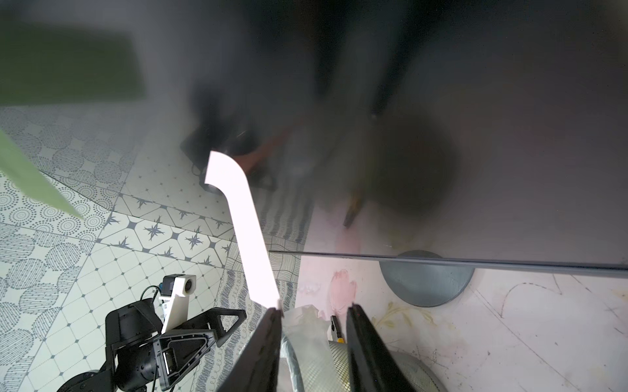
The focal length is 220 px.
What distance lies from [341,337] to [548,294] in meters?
0.400

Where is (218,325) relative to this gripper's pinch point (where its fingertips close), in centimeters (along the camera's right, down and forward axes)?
(-16.5, 17.3, 29.9)

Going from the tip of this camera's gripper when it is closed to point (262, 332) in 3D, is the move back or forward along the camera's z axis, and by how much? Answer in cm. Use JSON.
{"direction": "back", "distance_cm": 1.9}

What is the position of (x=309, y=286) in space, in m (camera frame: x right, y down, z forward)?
(-0.005, 0.297, 0.737)

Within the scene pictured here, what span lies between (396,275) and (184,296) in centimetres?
40.5

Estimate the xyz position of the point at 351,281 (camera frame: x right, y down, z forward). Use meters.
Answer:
(0.108, 0.221, 0.580)

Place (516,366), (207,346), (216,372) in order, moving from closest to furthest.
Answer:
(516,366) → (207,346) → (216,372)

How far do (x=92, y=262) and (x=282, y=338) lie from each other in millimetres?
620

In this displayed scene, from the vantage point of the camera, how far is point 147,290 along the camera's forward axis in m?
0.609

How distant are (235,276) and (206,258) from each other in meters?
0.109

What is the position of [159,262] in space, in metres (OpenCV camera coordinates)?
(-0.442, 0.192, 0.642)

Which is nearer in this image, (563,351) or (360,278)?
(563,351)

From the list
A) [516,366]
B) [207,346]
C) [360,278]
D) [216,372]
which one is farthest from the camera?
[216,372]

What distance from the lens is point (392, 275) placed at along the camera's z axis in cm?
46.4

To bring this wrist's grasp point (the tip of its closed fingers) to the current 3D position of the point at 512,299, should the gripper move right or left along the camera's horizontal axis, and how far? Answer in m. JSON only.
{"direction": "right", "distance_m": 0.276}

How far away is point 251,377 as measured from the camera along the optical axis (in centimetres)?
6.0

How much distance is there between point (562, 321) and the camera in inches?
10.13

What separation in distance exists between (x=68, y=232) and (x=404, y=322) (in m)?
0.820

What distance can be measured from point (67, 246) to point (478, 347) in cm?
88.6

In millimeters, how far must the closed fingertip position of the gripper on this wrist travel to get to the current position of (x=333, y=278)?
585

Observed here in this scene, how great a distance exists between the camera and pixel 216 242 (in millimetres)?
740

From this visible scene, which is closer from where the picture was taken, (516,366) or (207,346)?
(516,366)

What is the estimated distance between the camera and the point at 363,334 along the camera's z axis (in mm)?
76

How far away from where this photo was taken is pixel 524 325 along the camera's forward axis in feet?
0.928

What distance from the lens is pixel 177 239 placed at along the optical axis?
68.2cm

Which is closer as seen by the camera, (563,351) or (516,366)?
(563,351)

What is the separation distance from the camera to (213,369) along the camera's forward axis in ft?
2.082
